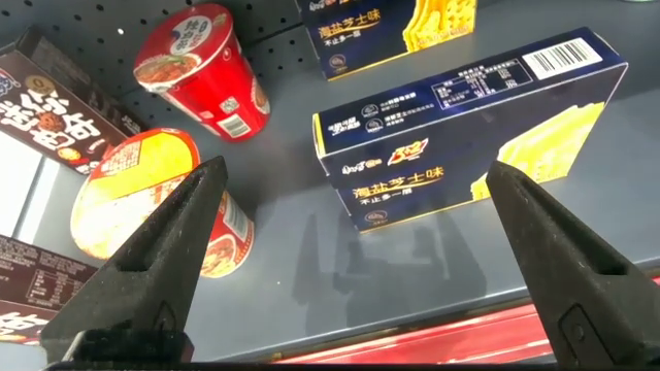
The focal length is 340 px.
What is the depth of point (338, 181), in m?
0.207
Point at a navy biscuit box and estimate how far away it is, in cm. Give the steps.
Position in the image: (465, 123)
Edges: (329, 181), (616, 87)
Span in the image = sqrt((616 - 329)**2 + (181 - 87)**2) = 302 px
True span ~ 16.6 cm
Depth = focal length * true span / span in the image = 340 * 16.6 / 302 = 18.7 cm
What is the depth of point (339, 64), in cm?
35.7
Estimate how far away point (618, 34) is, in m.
0.297
